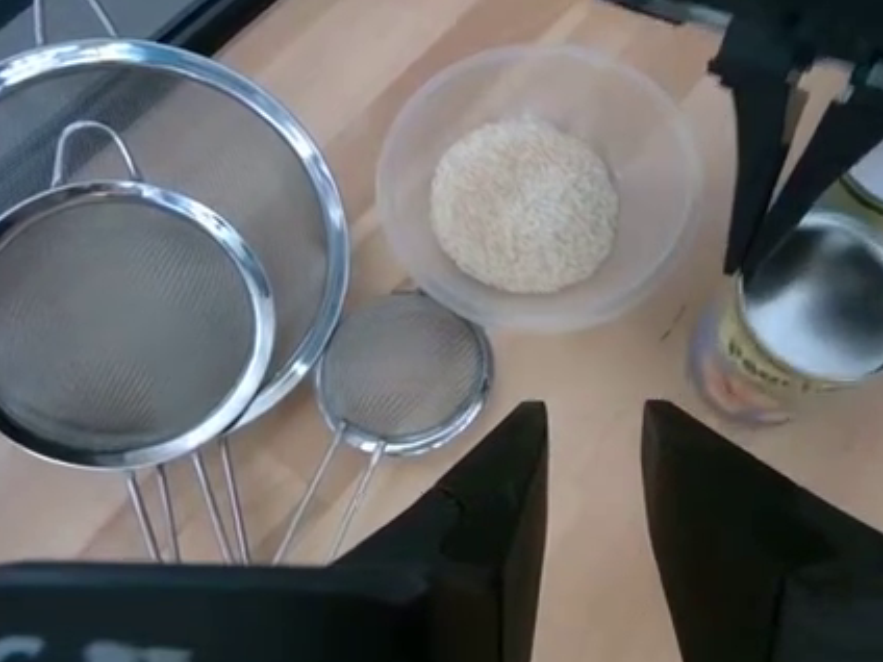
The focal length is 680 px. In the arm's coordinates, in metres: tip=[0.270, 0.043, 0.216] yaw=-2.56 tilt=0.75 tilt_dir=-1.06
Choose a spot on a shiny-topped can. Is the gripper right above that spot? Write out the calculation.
Shiny-topped can: at (806, 329)
Going straight down, the gripper lands at: (521, 536)
Error right in the picture ≈ 0.097 m
Error up in the picture ≈ 0.063 m
Picture right, in the arm's axes = (cos(yaw), sin(yaw)) = (cos(-2.56), sin(-2.56)) = (-0.836, -0.549)
Picture up, in the arm's axes = (-sin(yaw), cos(yaw)) = (0.549, -0.836)
Move = error right × picture right + error up × picture up = 0.097 × (-0.836, -0.549) + 0.063 × (0.549, -0.836) = (-0.047, -0.106) m
Target = tip + move = (0.270, 0.043) + (-0.047, -0.106) = (0.223, -0.063) m
Length of the move = √((-0.047)² + (-0.106)²) = 0.116 m
Lined up (within 0.02 m)? 0.116 ≥ 0.02, so no
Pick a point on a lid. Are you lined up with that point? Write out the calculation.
Lid: at (829, 290)
Going straight down, the gripper lands at: (521, 536)
Error right in the picture ≈ 0.107 m
Error up in the picture ≈ 0.078 m
Picture right, in the arm's axes = (cos(yaw), sin(yaw)) = (cos(-2.56), sin(-2.56)) = (-0.836, -0.549)
Picture up, in the arm's axes = (-sin(yaw), cos(yaw)) = (0.549, -0.836)
Move = error right × picture right + error up × picture up = 0.107 × (-0.836, -0.549) + 0.078 × (0.549, -0.836) = (-0.047, -0.124) m
Target = tip + move = (0.270, 0.043) + (-0.047, -0.124) = (0.223, -0.081) m
Length of the move = √((-0.047)² + (-0.124)²) = 0.133 m
Lined up (within 0.02 m)? 0.133 ≥ 0.02, so no
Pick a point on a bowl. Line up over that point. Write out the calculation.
Bowl: at (561, 84)
Going straight down, the gripper lands at: (521, 536)
Error right in the picture ≈ 0.017 m
Error up in the picture ≈ 0.228 m
Picture right, in the arm's axes = (cos(yaw), sin(yaw)) = (cos(-2.56), sin(-2.56)) = (-0.836, -0.549)
Picture up, in the arm's axes = (-sin(yaw), cos(yaw)) = (0.549, -0.836)
Move = error right × picture right + error up × picture up = 0.017 × (-0.836, -0.549) + 0.228 × (0.549, -0.836) = (0.111, -0.200) m
Target = tip + move = (0.270, 0.043) + (0.111, -0.200) = (0.381, -0.157) m
Length of the move = √(0.111² + (-0.200)²) = 0.229 m
Lined up to begin with (within 0.02 m)? 0.229 ≥ 0.02, so no
